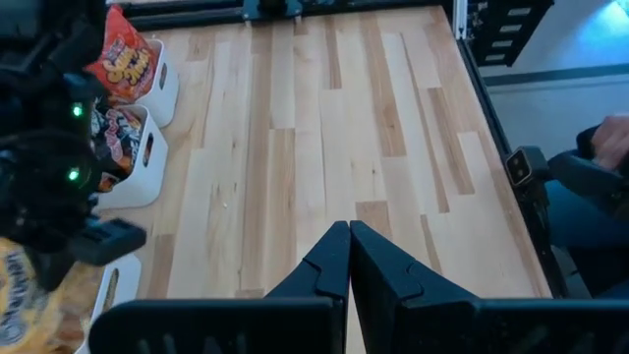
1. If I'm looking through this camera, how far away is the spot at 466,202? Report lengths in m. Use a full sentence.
The camera sees the spot at 466,202 at a depth of 0.460 m.
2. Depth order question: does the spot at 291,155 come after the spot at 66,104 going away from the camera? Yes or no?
yes
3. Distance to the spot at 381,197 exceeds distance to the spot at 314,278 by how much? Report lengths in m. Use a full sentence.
The range offset of the spot at 381,197 beyond the spot at 314,278 is 0.406 m.
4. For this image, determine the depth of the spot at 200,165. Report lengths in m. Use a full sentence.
Seen from the camera, the spot at 200,165 lies at a depth of 0.516 m.
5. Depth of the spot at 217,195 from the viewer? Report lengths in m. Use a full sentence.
Along the camera's viewing axis, the spot at 217,195 is 0.488 m out.
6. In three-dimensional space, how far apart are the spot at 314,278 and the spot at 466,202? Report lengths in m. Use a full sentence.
A straight line from the spot at 314,278 to the spot at 466,202 would be 0.450 m long.
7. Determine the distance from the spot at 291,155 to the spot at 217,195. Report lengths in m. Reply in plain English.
Straight-line distance, the spot at 291,155 to the spot at 217,195: 0.130 m.
